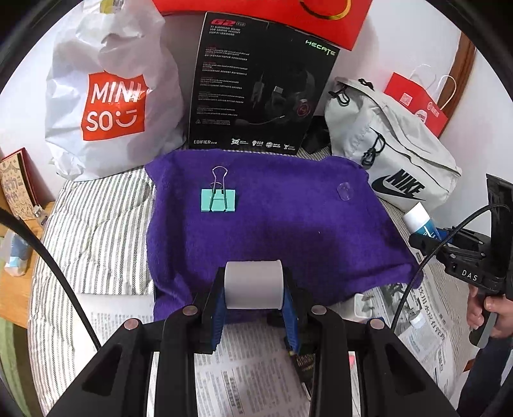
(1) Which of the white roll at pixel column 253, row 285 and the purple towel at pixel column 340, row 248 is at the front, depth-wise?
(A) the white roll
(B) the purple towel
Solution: (A)
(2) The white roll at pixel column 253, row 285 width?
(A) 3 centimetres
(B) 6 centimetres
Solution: (A)
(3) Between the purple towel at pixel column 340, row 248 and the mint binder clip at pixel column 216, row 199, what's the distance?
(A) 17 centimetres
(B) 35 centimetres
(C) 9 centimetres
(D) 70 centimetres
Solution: (A)
